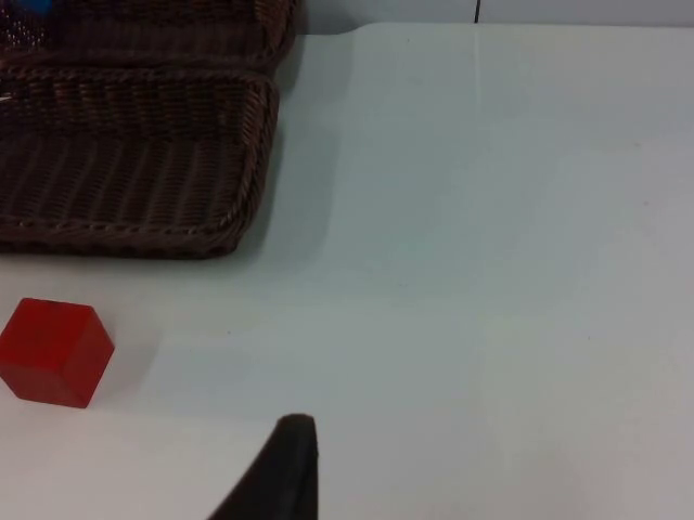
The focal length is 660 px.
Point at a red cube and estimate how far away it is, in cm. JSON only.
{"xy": [54, 351], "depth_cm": 40.3}
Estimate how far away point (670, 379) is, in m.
0.433
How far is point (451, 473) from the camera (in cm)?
39.7
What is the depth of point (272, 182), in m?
0.565
